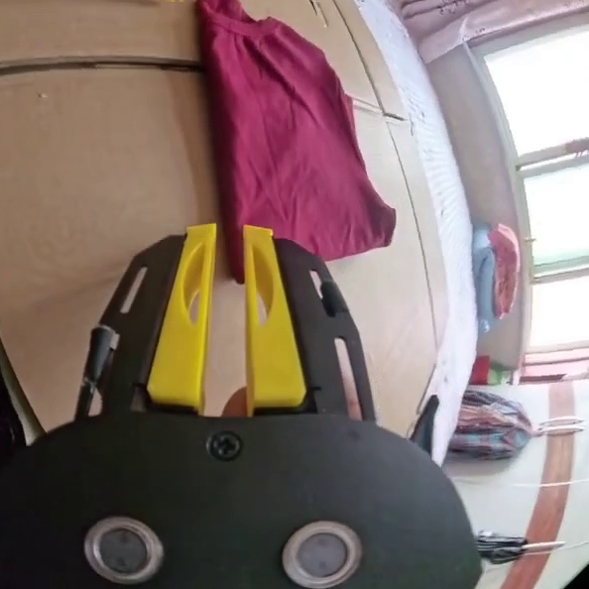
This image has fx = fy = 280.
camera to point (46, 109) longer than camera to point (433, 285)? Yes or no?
no
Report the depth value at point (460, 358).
142.4 cm
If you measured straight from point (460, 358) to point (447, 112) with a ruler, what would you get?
184.3 cm
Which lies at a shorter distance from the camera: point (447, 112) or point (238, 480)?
point (238, 480)
